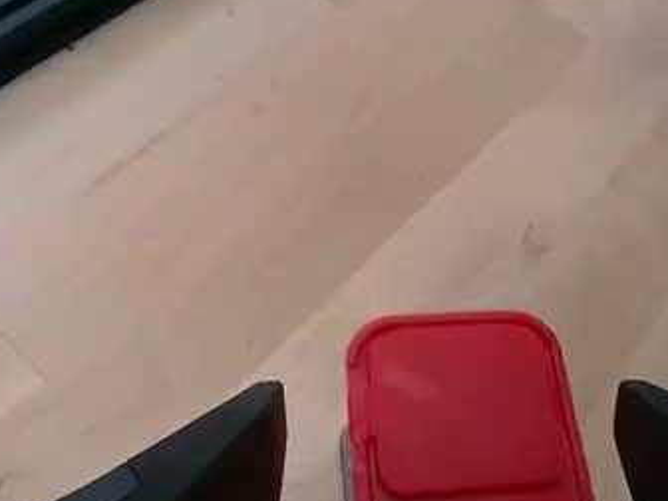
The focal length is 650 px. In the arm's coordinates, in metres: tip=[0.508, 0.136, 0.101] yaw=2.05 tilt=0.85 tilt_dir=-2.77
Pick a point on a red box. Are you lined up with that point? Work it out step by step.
Red box: pixel (472, 478)
Where the gripper would land if lowered straight down: (427, 449)
Error right in the image ≈ 0.008 m
Error up in the image ≈ -0.005 m
Image right, in the arm's axes = (cos(yaw), sin(yaw)) = (cos(2.05), sin(2.05)) = (-0.461, 0.887)
Image up, in the arm's axes = (-sin(yaw), cos(yaw)) = (-0.887, -0.461)
Move = error right × image right + error up × image up = 0.008 × (-0.461, 0.887) + (-0.005) × (-0.887, -0.461) = (0.001, 0.009) m
Target = tip + move = (0.508, 0.136) + (0.001, 0.009) = (0.509, 0.145) m
Length of the move = √(0.001² + 0.009²) = 0.009 m
Lined up (within 0.02 m)? 0.009 < 0.02, so yes
